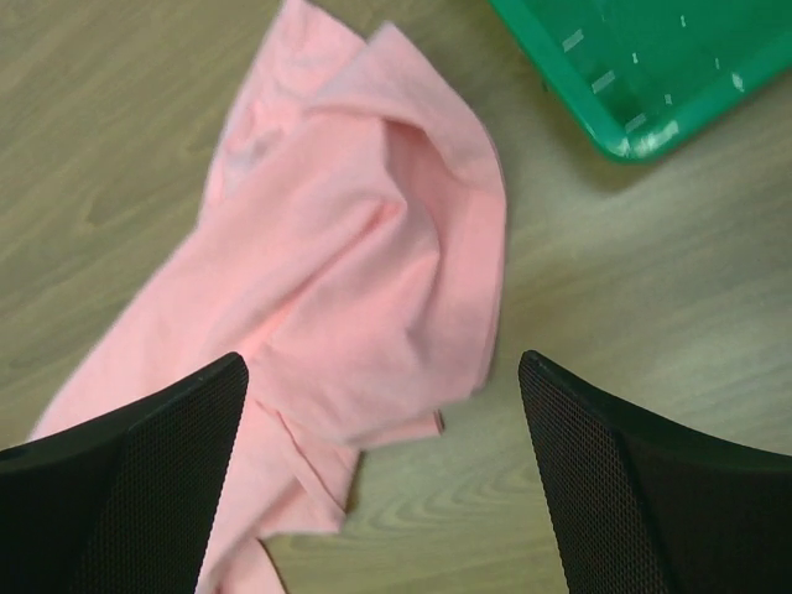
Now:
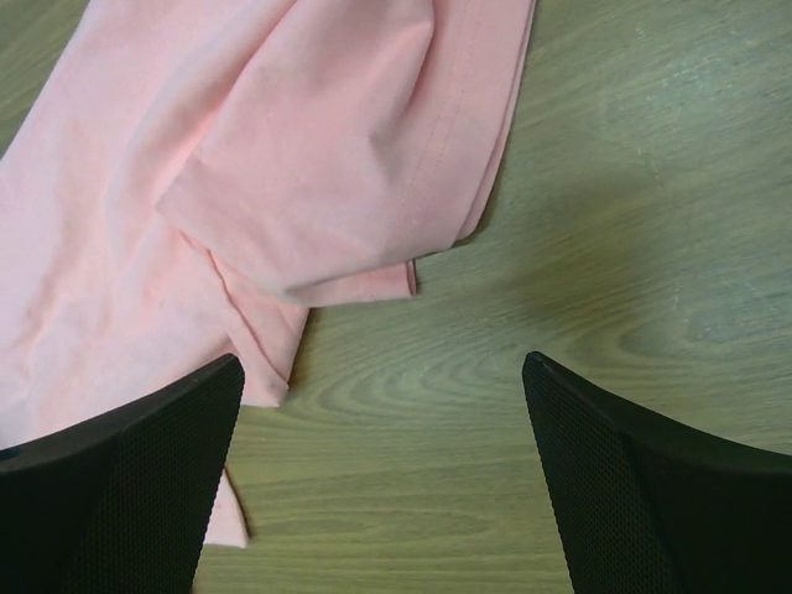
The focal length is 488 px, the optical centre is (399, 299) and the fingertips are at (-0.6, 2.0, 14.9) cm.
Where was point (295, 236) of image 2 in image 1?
[352, 399]
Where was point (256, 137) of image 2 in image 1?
[316, 330]
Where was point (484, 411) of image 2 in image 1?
[504, 517]
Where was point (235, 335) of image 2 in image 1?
[303, 478]
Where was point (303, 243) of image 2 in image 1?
[359, 404]
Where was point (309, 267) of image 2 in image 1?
[365, 421]
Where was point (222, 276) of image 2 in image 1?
[290, 432]
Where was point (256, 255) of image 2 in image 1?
[322, 415]
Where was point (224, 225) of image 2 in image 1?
[293, 394]
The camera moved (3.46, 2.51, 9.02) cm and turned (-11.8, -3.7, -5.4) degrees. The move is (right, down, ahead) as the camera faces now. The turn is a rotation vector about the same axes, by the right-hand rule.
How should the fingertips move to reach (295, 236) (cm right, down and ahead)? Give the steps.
Same point in image 1: (352, 399)
Lens distortion: small
Without the rotation = (352, 399) rotated by (11.8, 3.7, 5.4) degrees = (380, 294)
Shift in x = 380 - 295 = 85 px
Pixels from centre = 380 - 399 = -19 px
Depth = (focal length × move right - pixels from centre × move ahead) / shift = (488 × 3.46 - (-19) × 9.02) / 85 = (1688.48 - (-171.38)) / 85 = 1859.86 / 85 = 21.9 cm
Right of the camera = (x - centre x) × depth / focal length = (295 - 399) × 21.9 / 488 = -4.7 cm
Down from the camera = (y - centre y) × depth / focal length = (236 - 299) × 21.9 / 488 = -2.8 cm
Offset = (right, down, depth) - fingertips = (-4.7, -2.8, 21.9) - (-0.6, 2.0, 14.9) = (-4.1, -4.8, 7.0) cm
Would the fingertips close on that exact spot? no
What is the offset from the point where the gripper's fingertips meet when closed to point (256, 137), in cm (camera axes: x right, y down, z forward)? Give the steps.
Same point in image 1: (316, 330)
Lens distortion: small
Without the rotation = (316, 330) rotated by (11.8, 3.7, 5.4) degrees = (350, 223)
Shift in x = 350 - 256 = 94 px
Pixels from centre = 350 - 399 = -49 px
Depth = (focal length × move right - pixels from centre × move ahead) / shift = (488 × 3.46 - (-49) × 9.02) / 94 = (1688.48 - (-441.98)) / 94 = 2130.46 / 94 = 22.7 cm
Right of the camera = (x - centre x) × depth / focal length = (256 - 399) × 22.7 / 488 = -6.7 cm
Down from the camera = (y - centre y) × depth / focal length = (137 - 299) × 22.7 / 488 = -7.5 cm
Offset = (right, down, depth) - fingertips = (-6.7, -7.5, 22.7) - (-0.6, 2.0, 14.9) = (-6.1, -9.5, 7.8) cm
Would the fingertips close on that exact spot? no
